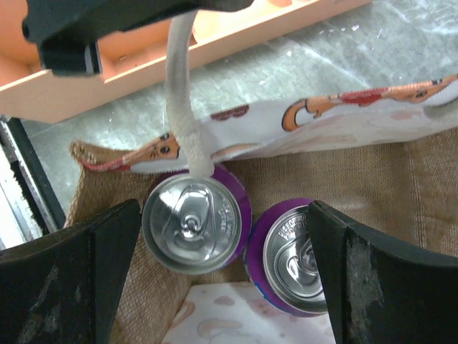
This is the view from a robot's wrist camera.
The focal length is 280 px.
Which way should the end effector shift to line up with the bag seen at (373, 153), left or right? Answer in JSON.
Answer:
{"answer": "right"}
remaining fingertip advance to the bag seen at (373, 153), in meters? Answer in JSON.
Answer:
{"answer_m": 0.089}
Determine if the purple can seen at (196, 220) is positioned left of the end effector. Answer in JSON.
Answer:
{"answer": true}
